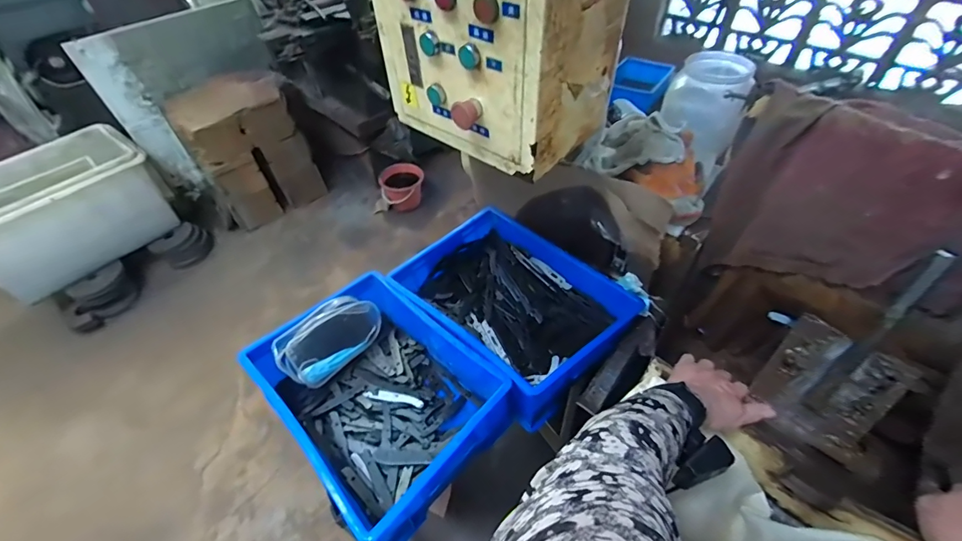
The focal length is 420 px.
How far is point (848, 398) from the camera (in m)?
0.62
